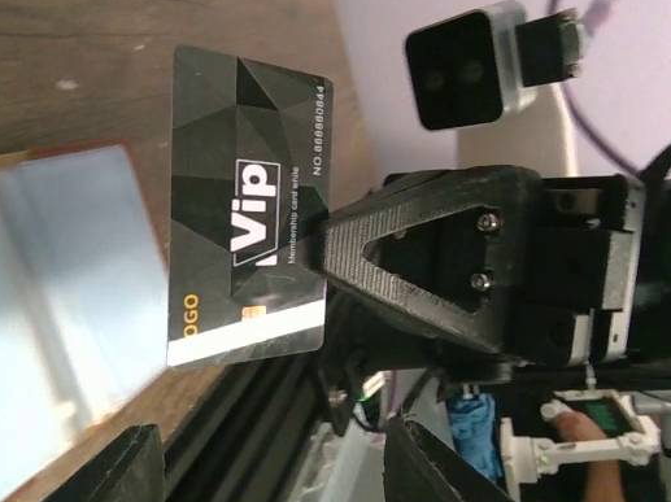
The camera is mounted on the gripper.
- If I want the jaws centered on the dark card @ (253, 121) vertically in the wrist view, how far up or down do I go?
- 4.9 centimeters up
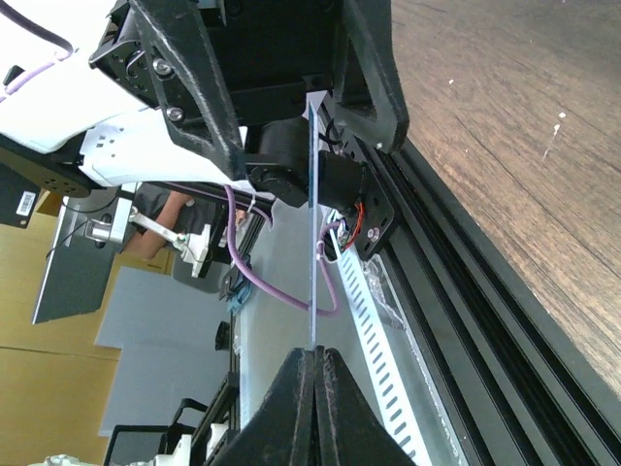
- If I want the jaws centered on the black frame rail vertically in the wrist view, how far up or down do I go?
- 11.3 centimeters down
